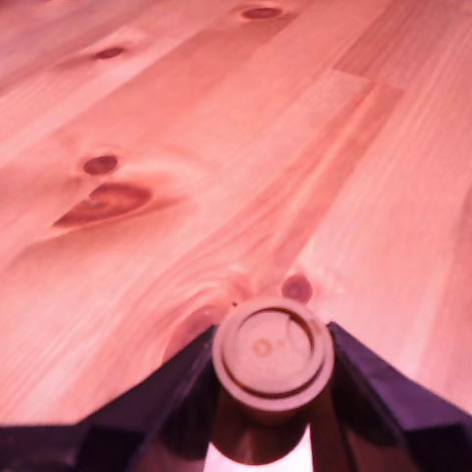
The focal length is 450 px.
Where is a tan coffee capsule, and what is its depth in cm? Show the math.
Pixel: (274, 351)
Endpoints: (232, 315), (314, 398)
Size in the image = sqrt((314 - 232)^2 + (398 - 315)^2) = 117 px
Real size ≈ 2.7 cm
Depth = focal length * real size / size in the image = 450 * 2.7 / 117 = 10.4 cm
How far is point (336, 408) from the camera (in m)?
0.12
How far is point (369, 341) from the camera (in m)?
0.15
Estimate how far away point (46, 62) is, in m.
0.26
